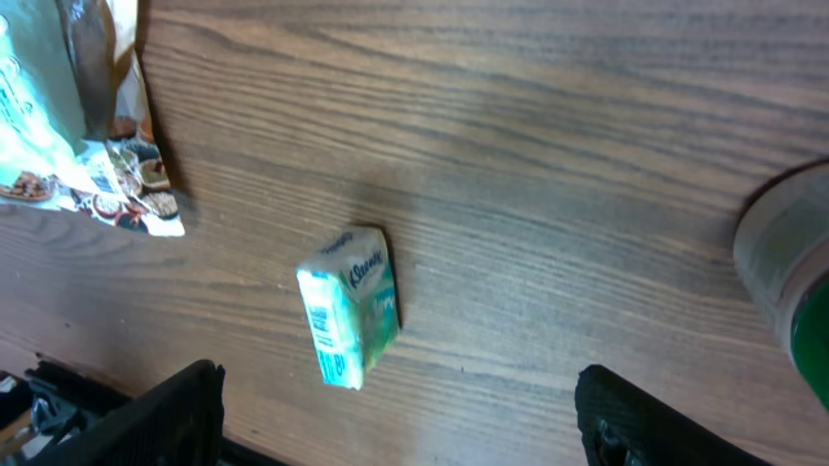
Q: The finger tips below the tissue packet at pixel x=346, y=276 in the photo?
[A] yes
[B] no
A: [A] yes
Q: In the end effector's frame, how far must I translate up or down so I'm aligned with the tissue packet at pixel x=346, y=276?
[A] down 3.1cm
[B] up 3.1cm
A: [A] down 3.1cm
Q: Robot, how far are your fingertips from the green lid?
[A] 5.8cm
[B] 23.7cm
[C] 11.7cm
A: [C] 11.7cm
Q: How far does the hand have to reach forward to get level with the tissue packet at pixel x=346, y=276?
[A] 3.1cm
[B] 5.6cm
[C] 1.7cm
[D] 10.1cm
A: [D] 10.1cm
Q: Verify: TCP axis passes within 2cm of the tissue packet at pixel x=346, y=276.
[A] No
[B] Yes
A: [A] No
